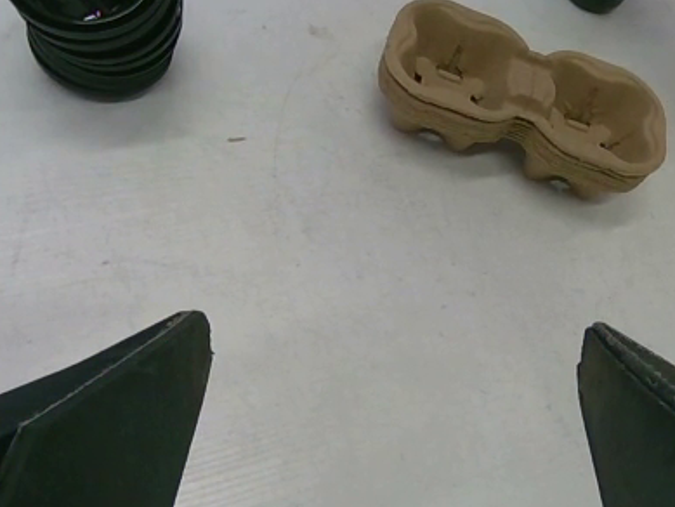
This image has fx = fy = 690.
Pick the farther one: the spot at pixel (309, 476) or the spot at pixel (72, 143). Out of the spot at pixel (309, 476) and the spot at pixel (72, 143), the one further from the camera is the spot at pixel (72, 143).
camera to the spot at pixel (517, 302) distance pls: The camera's distance to the spot at pixel (517, 302) comes out to 46.2 centimetres.
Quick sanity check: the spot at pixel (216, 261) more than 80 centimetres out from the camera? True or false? False
